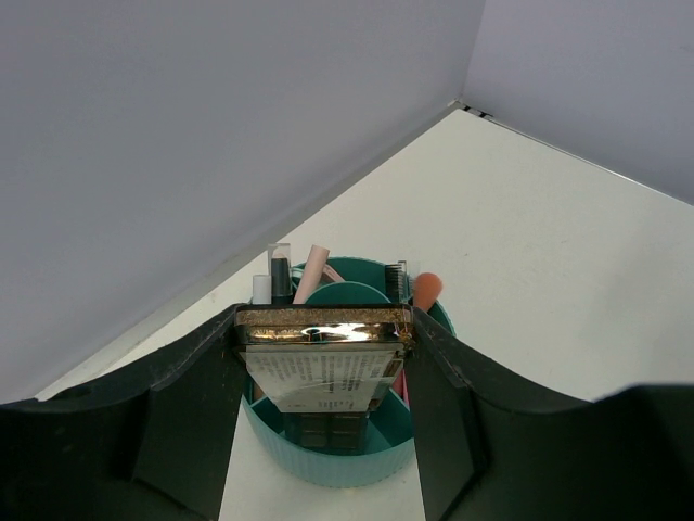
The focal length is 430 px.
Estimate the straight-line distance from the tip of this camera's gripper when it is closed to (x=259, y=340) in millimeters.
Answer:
34

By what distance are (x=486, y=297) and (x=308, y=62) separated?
29.1 cm

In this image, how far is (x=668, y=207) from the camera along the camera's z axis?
1.763 ft

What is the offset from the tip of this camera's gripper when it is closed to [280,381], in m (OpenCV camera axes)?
(-0.018, 0.025, 0.007)

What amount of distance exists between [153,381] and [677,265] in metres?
0.566

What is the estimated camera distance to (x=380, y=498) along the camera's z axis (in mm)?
303

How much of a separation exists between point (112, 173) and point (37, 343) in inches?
6.05

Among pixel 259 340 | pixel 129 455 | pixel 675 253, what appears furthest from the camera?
pixel 675 253

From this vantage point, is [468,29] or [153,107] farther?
[468,29]

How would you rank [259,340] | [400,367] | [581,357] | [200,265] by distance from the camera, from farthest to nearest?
1. [200,265]
2. [581,357]
3. [400,367]
4. [259,340]

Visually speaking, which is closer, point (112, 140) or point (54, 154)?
point (54, 154)

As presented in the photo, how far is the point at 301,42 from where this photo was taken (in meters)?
0.390

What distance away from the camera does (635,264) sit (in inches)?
18.43

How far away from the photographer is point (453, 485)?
81 millimetres

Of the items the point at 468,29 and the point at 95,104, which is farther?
the point at 468,29

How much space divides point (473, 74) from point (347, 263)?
0.542m

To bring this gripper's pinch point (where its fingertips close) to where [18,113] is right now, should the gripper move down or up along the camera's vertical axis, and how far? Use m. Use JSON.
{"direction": "up", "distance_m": 0.107}

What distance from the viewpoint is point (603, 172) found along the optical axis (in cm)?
58.2

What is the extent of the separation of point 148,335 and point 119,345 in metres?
0.026

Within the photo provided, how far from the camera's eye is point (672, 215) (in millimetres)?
528

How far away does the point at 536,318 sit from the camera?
0.413 meters

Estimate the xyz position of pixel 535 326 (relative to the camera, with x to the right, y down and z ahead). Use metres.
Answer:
(0.186, 0.057, 0.407)

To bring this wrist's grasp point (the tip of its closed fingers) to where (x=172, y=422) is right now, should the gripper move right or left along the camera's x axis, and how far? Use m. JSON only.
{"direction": "left", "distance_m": 0.028}

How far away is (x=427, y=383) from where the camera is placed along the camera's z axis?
10.4 centimetres

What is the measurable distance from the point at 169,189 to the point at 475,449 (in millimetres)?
353

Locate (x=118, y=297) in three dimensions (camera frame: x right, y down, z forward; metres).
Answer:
(-0.202, 0.028, 0.380)

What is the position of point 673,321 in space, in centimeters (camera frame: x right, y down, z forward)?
(33.1, 5.5, 41.8)
